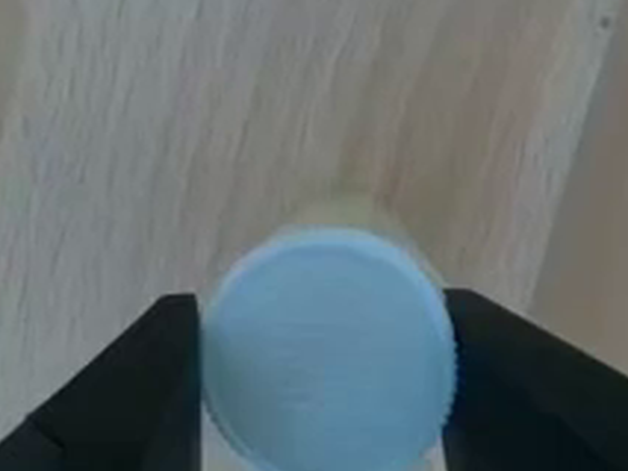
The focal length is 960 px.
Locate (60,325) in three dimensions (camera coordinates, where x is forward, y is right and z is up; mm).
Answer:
(163, -44, -15)

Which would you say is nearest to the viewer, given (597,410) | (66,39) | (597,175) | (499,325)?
(597,410)

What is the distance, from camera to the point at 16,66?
0.15 m

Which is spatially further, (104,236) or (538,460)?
(104,236)

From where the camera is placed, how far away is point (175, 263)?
16.2cm

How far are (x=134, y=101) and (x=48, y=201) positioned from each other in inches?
0.89

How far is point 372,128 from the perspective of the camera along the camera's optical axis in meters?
0.16

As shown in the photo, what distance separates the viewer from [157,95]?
157 millimetres

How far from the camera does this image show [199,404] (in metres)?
0.10

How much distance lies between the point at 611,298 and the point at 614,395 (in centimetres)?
13.3

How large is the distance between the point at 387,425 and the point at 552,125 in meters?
0.08

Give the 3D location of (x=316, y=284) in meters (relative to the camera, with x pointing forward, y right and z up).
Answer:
(0.098, 0.000, -0.005)

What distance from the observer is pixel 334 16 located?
15.5cm

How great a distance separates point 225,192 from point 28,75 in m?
0.04

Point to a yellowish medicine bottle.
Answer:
(316, 360)

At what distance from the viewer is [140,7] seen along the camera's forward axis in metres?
0.15

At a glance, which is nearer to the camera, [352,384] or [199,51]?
[352,384]

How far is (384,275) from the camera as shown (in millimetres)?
98
